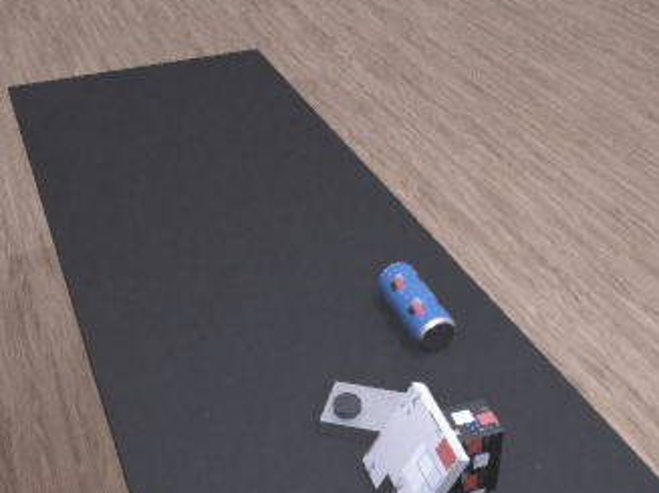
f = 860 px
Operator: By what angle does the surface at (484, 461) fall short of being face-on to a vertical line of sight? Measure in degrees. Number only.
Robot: 90
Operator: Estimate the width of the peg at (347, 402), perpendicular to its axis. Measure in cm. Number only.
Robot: 3.2
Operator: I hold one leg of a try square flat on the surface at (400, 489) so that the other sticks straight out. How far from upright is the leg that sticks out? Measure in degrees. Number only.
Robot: 60
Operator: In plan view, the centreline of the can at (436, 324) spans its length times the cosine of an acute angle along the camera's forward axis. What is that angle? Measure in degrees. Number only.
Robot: 19
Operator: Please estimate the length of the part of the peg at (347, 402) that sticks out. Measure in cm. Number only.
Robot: 1.1
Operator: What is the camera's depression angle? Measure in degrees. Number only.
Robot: 34
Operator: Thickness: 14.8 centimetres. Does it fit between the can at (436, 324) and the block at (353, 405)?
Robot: No
